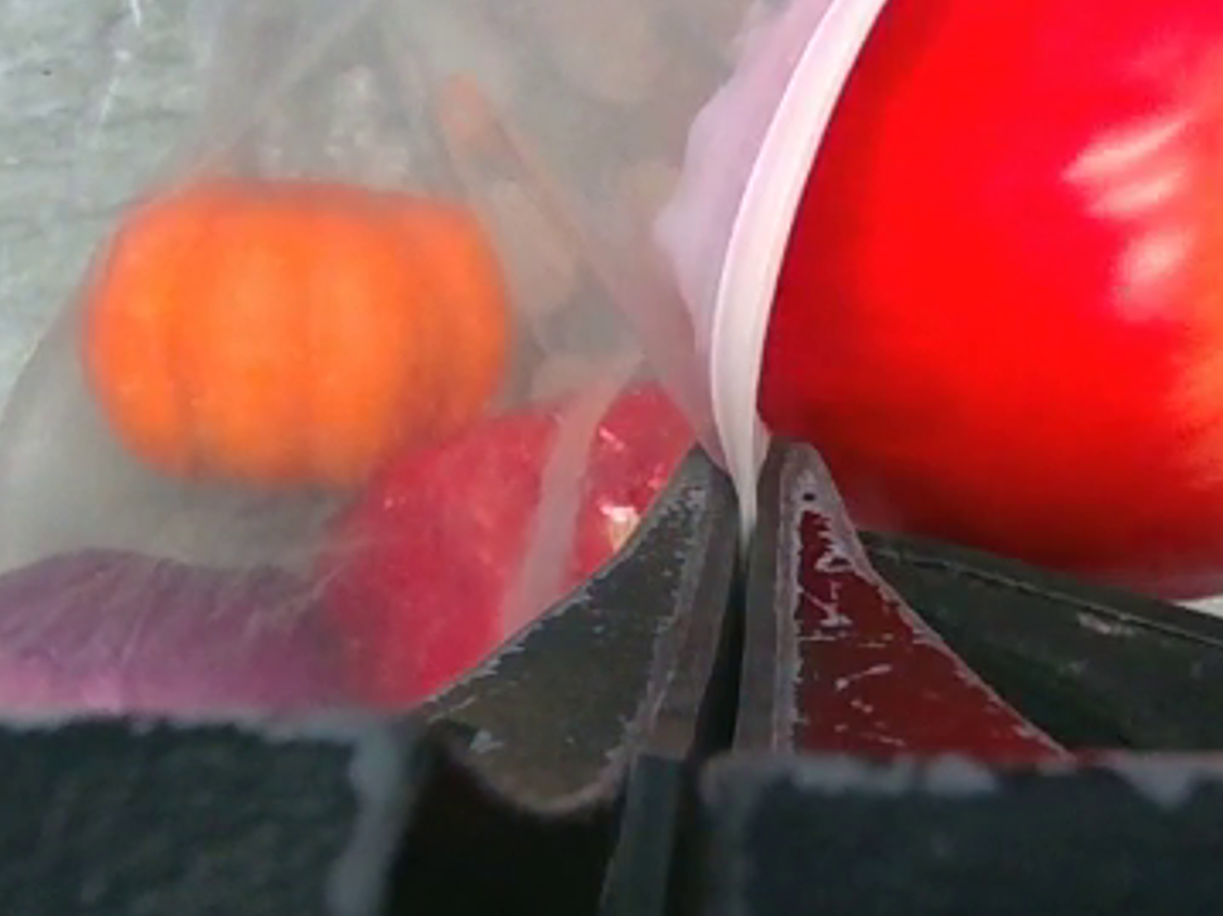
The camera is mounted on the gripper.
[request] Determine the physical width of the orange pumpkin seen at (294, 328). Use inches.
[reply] 2.3 inches
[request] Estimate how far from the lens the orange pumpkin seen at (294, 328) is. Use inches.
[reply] 10.6 inches
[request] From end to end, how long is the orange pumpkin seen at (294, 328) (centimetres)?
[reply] 8.4 centimetres
